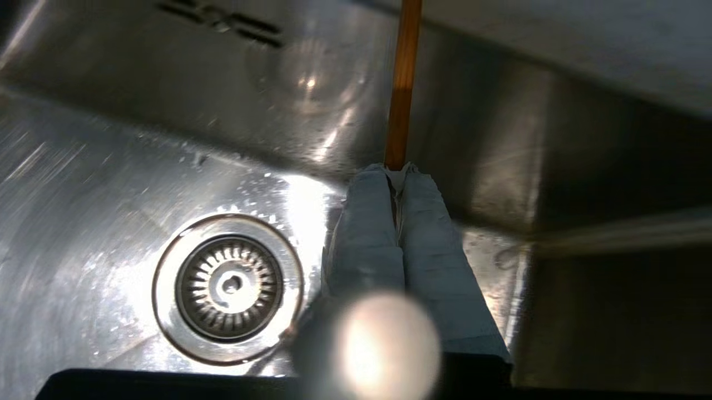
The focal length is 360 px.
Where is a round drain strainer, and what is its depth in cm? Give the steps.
Pixel: (228, 288)
Endpoints: (192, 326), (267, 251)
Span in pixels = √((267 − 192)² + (326 − 251)²) = 106 px
True span ≈ 8.3 cm
Depth = focal length × true span / span in pixels = 360 × 8.3 / 106 = 28.2 cm
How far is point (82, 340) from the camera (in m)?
0.274
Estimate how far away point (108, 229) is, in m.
0.286
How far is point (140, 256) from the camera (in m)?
0.285
